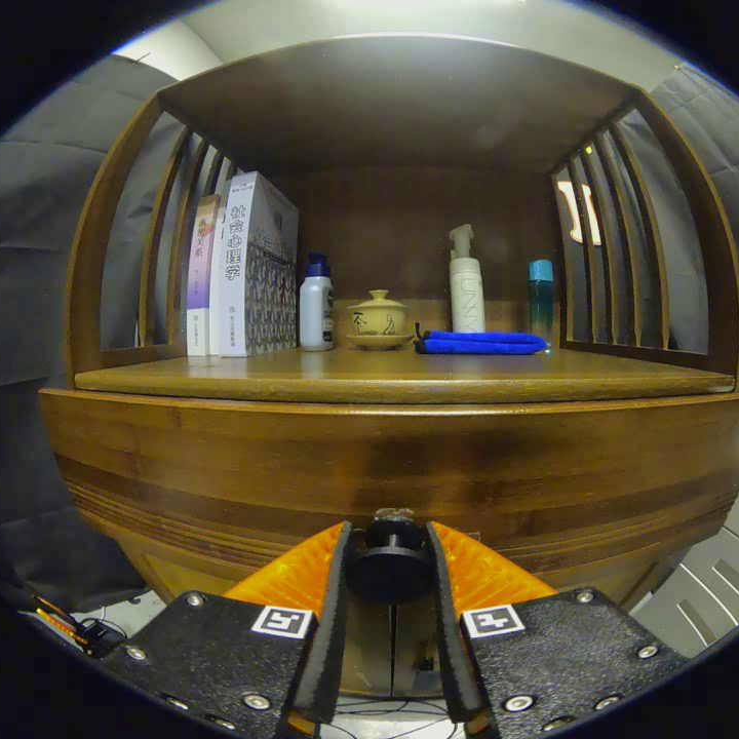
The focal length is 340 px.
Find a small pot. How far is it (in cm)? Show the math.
Position in the image: (376, 316)
Endpoints: (348, 312), (406, 312)
Apparent size = 406 - 348 = 58 px
True size ≈ 7.2 cm
Distance = focal length · true size / apparent size = 340 · 7.2 / 58 = 42.2 cm
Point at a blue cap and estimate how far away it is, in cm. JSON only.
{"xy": [540, 268], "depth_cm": 39.6}
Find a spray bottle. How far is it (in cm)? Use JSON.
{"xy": [467, 280], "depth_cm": 41.9}
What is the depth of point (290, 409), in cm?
16.6
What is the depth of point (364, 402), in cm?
18.3
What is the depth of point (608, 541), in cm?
16.0
